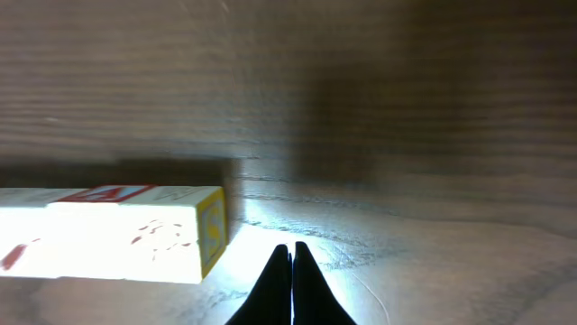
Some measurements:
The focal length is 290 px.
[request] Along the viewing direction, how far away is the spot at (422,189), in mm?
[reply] roughly 120 mm
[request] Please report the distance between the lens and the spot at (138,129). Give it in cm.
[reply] roughly 13.3 cm
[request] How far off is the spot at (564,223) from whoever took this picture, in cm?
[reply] roughly 11.5 cm
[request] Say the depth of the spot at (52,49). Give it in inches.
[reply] roughly 5.2 in
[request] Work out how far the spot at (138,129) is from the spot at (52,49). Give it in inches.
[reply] roughly 2.1 in
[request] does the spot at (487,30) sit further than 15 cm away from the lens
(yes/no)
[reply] no
